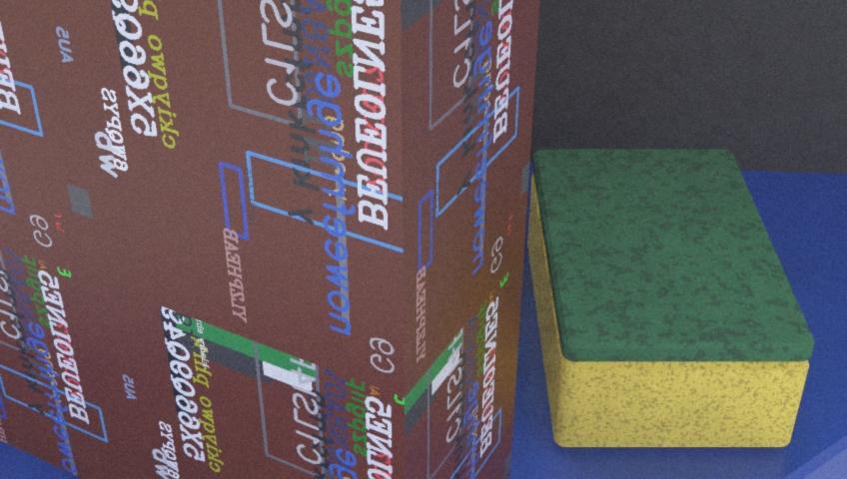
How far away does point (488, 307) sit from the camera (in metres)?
0.240

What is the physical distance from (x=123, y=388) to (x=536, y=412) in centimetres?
11.0

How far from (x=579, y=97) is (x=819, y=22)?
81mm

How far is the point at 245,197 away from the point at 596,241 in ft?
0.430

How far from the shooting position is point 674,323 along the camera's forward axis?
28.3 cm

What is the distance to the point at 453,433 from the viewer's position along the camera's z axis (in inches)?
9.55

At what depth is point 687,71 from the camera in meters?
0.389

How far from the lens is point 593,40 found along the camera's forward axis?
385mm

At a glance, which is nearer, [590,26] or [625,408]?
[625,408]

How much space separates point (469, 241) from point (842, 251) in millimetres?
194

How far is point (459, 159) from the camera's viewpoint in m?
0.205

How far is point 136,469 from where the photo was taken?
0.272m

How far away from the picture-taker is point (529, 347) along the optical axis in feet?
1.083

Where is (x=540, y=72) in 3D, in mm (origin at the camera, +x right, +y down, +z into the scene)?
(40, -56, 393)

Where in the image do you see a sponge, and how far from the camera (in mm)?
[661,302], 289 mm

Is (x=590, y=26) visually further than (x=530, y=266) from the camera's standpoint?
Yes

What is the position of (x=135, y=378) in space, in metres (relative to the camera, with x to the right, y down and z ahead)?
(-0.063, 0.030, 0.253)

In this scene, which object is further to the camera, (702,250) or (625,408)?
(702,250)
